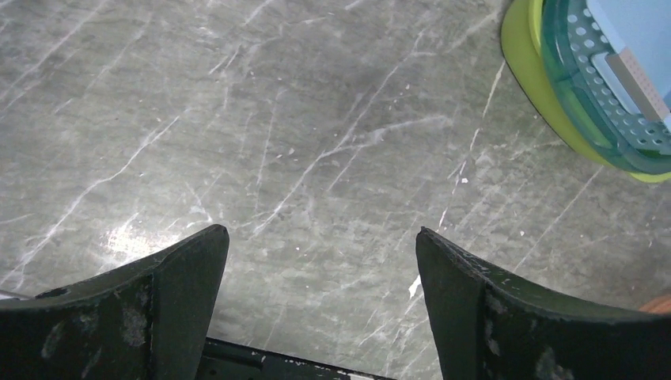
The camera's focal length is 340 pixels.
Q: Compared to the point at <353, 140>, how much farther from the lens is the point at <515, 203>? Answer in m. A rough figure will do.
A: 0.06 meters
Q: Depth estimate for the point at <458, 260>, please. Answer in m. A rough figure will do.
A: 0.10 meters
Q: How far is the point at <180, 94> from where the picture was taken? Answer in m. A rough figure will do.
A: 0.32 meters
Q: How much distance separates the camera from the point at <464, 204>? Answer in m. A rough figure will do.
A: 0.41 meters
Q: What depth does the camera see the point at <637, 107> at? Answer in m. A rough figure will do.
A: 0.32 meters
